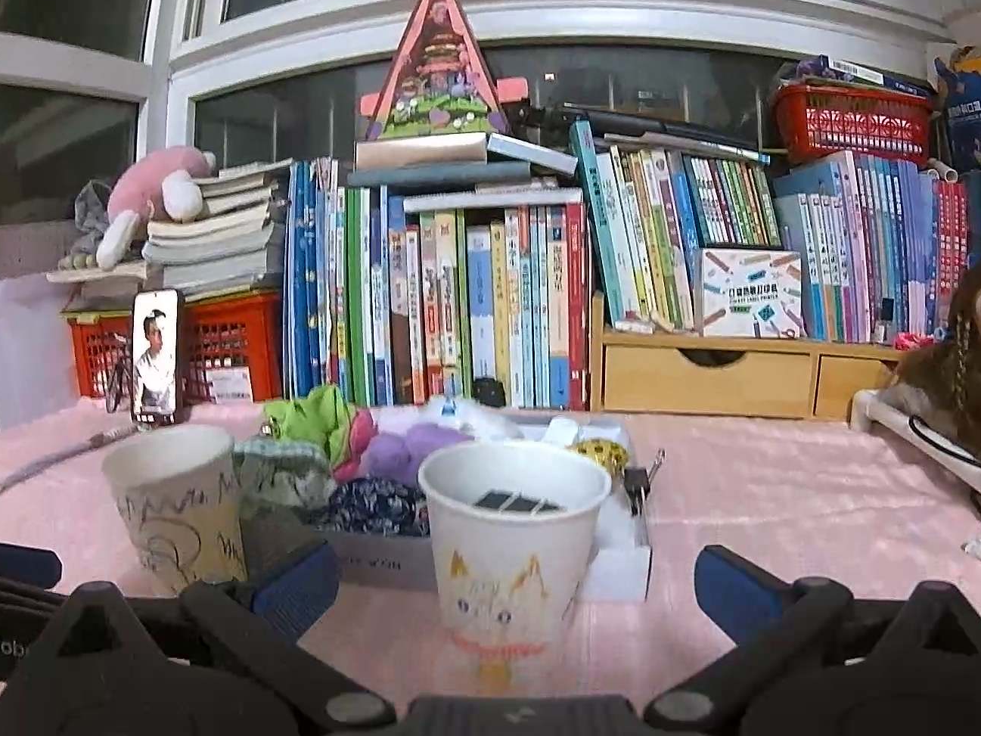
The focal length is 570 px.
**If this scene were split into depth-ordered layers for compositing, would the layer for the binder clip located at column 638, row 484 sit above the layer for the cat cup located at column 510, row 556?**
No.

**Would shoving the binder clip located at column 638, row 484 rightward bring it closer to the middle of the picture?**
No.

